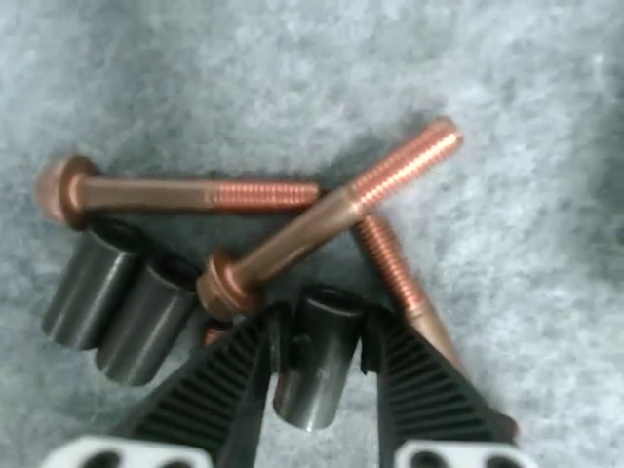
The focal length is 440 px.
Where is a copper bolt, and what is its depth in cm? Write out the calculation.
Pixel: (72, 189)
Edges: (36, 192), (319, 192)
Apparent size = 319 - 36 = 283 px
Actual size ≈ 7.9 cm
Depth = focal length · actual size / apparent size = 440 · 7.9 / 283 = 12.3 cm
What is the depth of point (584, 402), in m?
0.13
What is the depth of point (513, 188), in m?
0.12
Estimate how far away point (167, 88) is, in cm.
12.1
